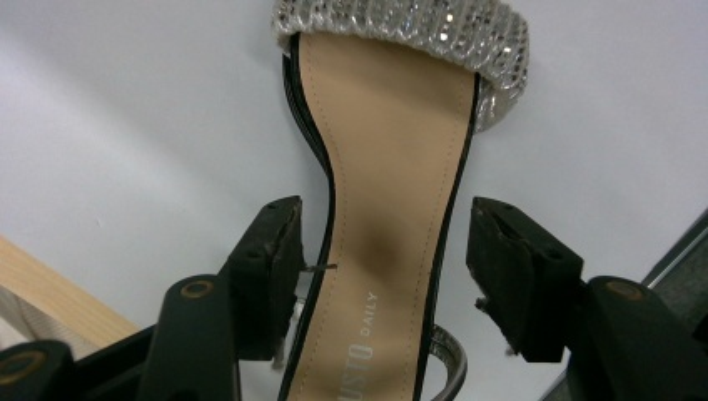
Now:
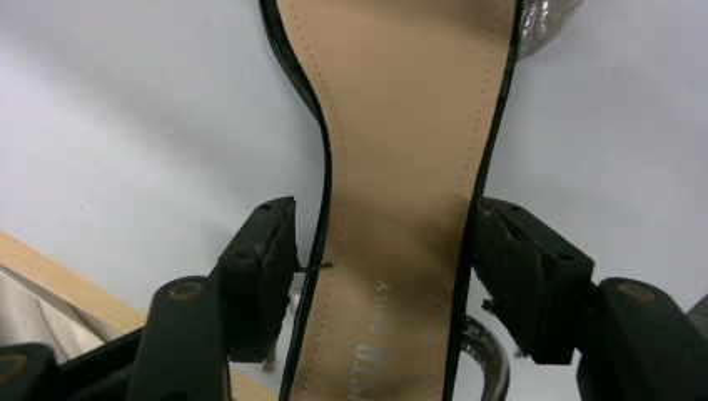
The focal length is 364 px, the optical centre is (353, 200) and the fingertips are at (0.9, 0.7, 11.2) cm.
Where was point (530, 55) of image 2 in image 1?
[482, 132]
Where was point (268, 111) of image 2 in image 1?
[278, 154]
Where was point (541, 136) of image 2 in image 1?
[490, 190]
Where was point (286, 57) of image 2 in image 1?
[302, 115]
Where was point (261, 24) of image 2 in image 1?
[282, 87]
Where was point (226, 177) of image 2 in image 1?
[234, 205]
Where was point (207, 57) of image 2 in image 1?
[233, 107]
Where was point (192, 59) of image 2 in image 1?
[220, 107]
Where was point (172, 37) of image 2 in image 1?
[206, 88]
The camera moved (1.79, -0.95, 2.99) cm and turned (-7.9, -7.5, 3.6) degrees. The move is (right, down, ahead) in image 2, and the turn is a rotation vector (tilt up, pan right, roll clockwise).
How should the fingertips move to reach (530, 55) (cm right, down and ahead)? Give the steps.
Match in image 1: (482, 132)
Lens distortion: small
With the camera's turn undone = (482, 132) rotated by (7.9, 7.5, -3.6) degrees = (538, 62)
Shift in x = 538 - 530 = 8 px, too small to triangulate
Depth by eye: about 11.8 cm
Right of the camera = (x - centre x) * depth / focal length = (530 - 353) * 11.8 / 364 = 5.7 cm
Down from the camera = (y - centre y) * depth / focal length = (55 - 200) * 11.8 / 364 = -4.7 cm
Offset = (right, down, depth) - fingertips = (5.7, -4.7, 11.8) - (0.9, 0.7, 11.2) = (4.8, -5.4, 0.6) cm
Between the fingers? no
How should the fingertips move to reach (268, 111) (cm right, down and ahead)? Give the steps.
Match in image 1: (278, 154)
Lens distortion: small
With the camera's turn undone = (278, 154) rotated by (7.9, 7.5, -3.6) degrees = (321, 107)
Shift in x = 321 - 268 = 53 px
Pixels from centre = 321 - 353 = -32 px
Depth = (focal length * move right - pixels from centre * move ahead) / shift = (364 * 1.79 - (-32) * 2.99) / 53 = (651.56 - (-95.68)) / 53 = 747.24 / 53 = 14.1 cm
Right of the camera = (x - centre x) * depth / focal length = (268 - 353) * 14.1 / 364 = -3.3 cm
Down from the camera = (y - centre y) * depth / focal length = (111 - 200) * 14.1 / 364 = -3.4 cm
Offset = (right, down, depth) - fingertips = (-3.3, -3.4, 14.1) - (0.9, 0.7, 11.2) = (-4.2, -4.1, 2.9) cm
Between the fingers? no
